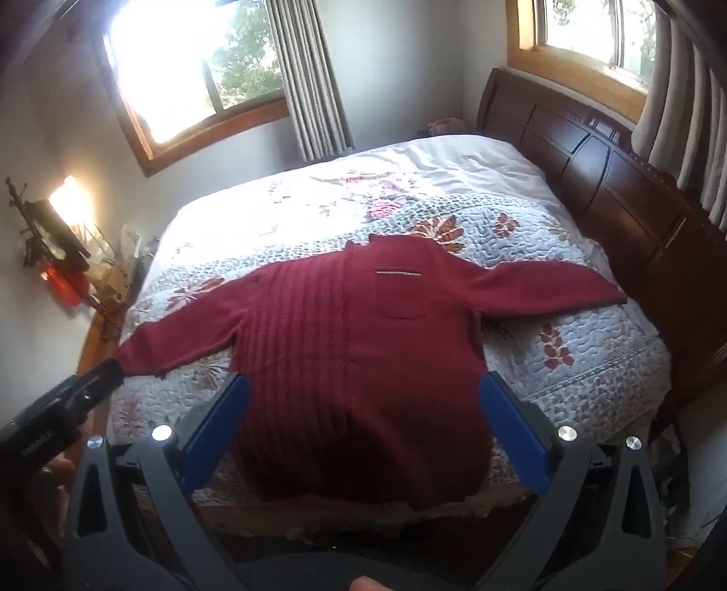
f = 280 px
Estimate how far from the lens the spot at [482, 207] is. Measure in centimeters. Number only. 66.5
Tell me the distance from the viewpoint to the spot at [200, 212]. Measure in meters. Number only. 1.265
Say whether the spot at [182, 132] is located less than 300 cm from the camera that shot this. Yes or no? Yes.
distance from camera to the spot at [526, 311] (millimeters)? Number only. 478
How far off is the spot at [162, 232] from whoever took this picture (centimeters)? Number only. 202.0
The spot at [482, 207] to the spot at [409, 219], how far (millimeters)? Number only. 205
